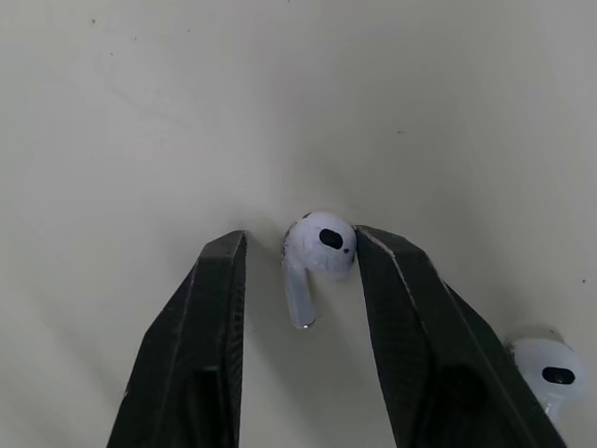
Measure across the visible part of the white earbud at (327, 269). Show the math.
Actual span ≈ 1.7 cm
Endpoints: (284, 269), (351, 269)
Span in pixels = 351 - 284 = 67 px
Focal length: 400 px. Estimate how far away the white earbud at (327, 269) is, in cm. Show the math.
Distance from the camera = focal length × actual span / span in pixels = 400 × 1.7 / 67 = 10.1 cm
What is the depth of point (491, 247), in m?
0.10
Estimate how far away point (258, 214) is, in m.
0.10
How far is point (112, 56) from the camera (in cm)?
9.6
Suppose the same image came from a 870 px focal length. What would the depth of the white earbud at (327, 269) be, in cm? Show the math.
Distance from the camera = focal length × actual span / span in pixels = 870 × 1.7 / 67 = 22.1 cm
